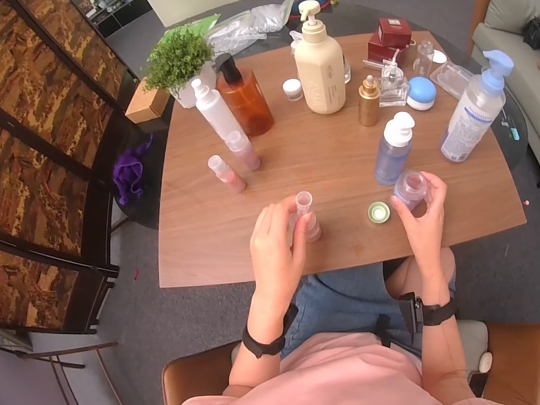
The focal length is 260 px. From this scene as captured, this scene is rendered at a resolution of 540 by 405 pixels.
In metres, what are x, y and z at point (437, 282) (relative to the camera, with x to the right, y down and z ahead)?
(0.245, 0.120, 0.311)

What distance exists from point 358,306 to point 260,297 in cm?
29.2

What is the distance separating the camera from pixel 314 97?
1.460ft

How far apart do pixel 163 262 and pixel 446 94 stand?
70.3cm

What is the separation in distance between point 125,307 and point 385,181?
1486 millimetres

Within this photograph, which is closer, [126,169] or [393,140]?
[393,140]

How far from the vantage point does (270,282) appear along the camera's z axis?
0.981ft

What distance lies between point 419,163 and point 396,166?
88 mm

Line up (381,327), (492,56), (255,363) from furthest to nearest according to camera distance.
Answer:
1. (381,327)
2. (255,363)
3. (492,56)

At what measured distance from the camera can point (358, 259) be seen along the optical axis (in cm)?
39.7

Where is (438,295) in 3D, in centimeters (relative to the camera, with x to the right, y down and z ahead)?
(24.9, 14.1, 30.8)

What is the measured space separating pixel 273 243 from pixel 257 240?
2.3cm

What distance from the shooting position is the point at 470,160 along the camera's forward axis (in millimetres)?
376

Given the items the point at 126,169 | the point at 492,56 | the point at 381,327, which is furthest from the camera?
the point at 126,169

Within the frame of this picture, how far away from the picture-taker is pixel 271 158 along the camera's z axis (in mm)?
503

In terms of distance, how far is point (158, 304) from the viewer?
3.893 feet

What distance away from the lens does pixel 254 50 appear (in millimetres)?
702

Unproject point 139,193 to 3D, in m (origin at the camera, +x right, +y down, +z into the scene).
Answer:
(-0.333, -0.023, 0.599)

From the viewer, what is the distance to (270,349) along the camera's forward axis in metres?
0.328

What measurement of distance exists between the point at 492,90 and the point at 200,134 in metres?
0.582

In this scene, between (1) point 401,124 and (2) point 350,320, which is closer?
(1) point 401,124

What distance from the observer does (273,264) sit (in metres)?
0.291
